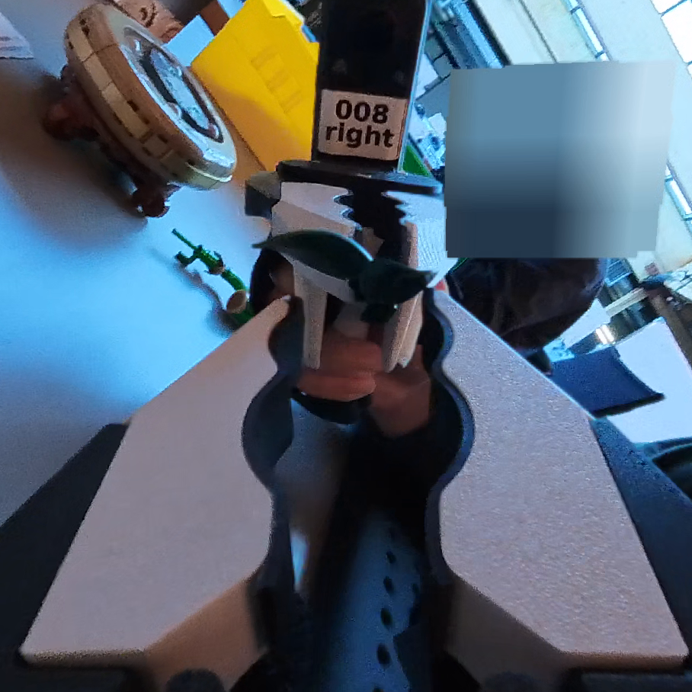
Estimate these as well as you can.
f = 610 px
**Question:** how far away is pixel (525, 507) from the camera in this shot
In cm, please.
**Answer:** 7.8 cm

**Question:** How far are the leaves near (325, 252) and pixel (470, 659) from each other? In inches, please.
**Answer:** 3.6 in

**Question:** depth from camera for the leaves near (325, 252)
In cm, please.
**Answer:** 13.9 cm

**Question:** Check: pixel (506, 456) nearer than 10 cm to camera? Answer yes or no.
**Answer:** Yes

